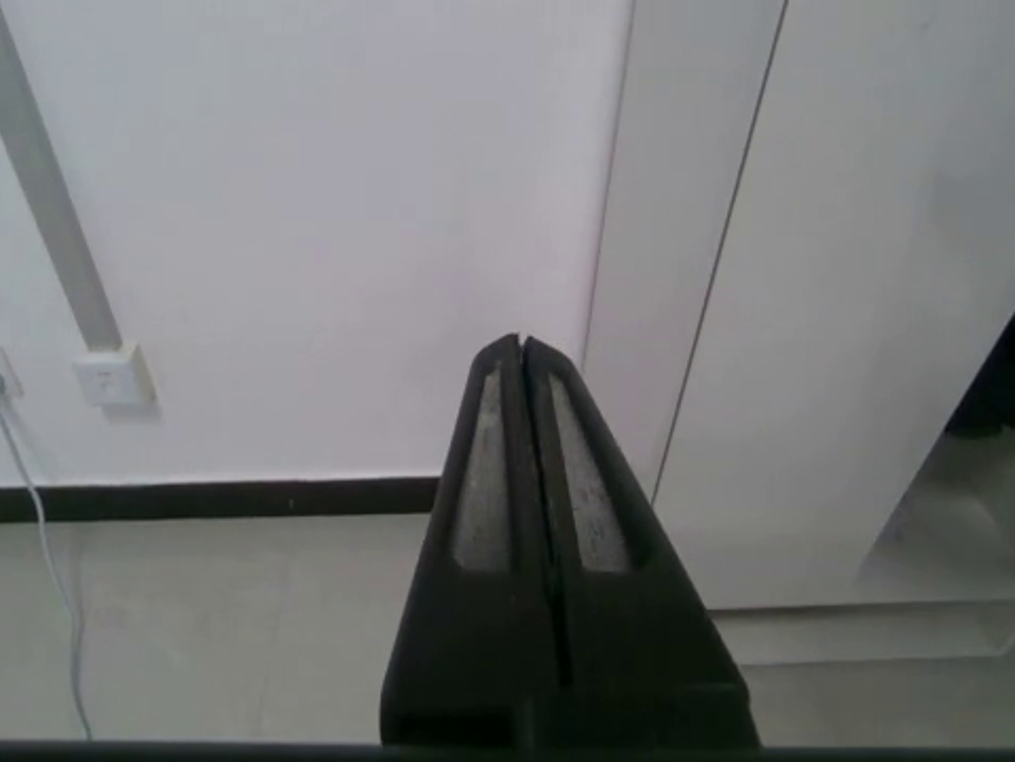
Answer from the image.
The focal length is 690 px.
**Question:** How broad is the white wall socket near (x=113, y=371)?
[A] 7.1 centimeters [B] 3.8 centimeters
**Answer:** [A]

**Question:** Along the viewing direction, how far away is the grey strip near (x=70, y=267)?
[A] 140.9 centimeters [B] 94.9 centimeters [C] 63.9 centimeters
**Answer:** [C]

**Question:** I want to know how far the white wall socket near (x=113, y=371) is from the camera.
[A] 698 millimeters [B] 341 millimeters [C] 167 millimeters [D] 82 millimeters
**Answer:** [A]

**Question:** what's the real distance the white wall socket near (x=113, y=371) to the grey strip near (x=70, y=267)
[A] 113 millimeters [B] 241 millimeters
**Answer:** [A]

